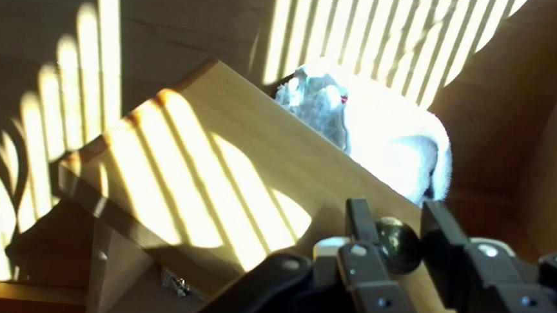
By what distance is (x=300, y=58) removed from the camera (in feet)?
1.144

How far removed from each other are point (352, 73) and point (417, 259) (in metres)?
0.221

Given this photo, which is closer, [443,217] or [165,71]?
[443,217]

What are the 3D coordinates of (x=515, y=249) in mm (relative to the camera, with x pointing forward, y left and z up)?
(386, -201, -79)

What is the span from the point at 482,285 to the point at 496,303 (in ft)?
0.034

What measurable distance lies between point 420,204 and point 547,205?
10.5cm

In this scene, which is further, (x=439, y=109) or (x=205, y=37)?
(x=439, y=109)

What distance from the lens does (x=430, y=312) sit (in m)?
0.160

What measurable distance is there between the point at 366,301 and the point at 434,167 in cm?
27.6

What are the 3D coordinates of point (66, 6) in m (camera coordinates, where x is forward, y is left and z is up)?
(0.331, 0.141, 0.100)

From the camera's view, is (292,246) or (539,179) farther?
(539,179)

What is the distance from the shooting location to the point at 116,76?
0.357 metres

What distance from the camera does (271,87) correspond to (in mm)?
361

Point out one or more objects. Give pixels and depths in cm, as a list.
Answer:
- round dark knob [399,245]: 15.6 cm

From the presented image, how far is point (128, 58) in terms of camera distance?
350 mm

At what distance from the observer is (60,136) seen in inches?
15.13

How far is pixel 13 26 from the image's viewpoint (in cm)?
33.9

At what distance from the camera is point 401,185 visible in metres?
0.352
